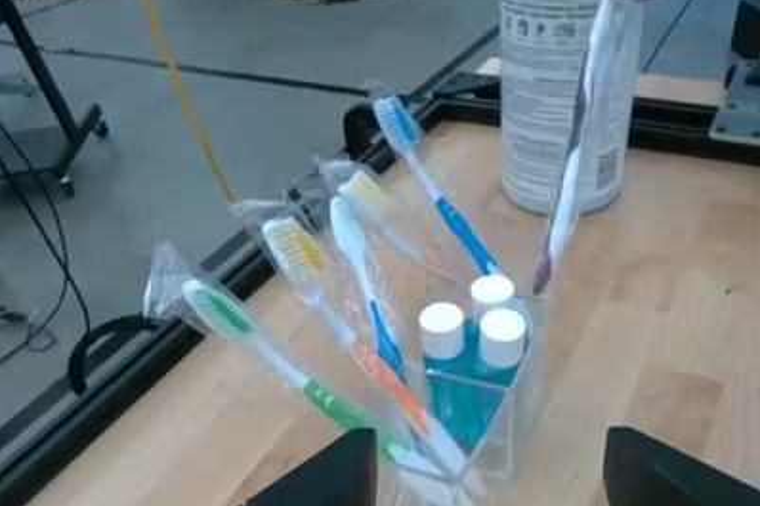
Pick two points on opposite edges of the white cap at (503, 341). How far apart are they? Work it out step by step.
Real size ≈ 2.9 cm
Opposite edges: (503, 308), (503, 367)
Size in pixels = 367 - 308 = 59 px
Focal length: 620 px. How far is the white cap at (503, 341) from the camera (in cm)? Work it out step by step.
Depth = focal length · real size / size in pixels = 620 · 2.9 / 59 = 30.5 cm
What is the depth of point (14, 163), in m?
2.40
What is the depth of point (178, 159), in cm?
255.2
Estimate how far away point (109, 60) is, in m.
3.58
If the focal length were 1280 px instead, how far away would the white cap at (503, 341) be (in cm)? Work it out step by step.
Depth = focal length · real size / size in pixels = 1280 · 2.9 / 59 = 62.9 cm
